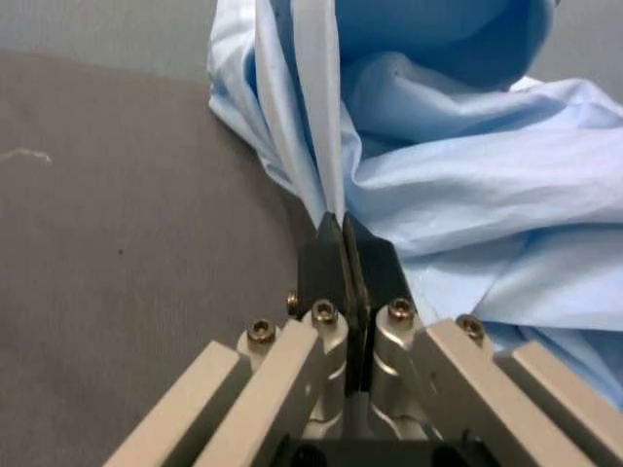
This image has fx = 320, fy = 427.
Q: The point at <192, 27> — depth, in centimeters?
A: 42.7 cm
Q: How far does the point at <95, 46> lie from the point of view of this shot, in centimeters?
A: 39.8 cm
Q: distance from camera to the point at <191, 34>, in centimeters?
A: 43.0 cm
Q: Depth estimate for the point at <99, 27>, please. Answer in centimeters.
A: 39.3 cm
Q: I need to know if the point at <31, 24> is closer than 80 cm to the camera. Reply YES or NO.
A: YES
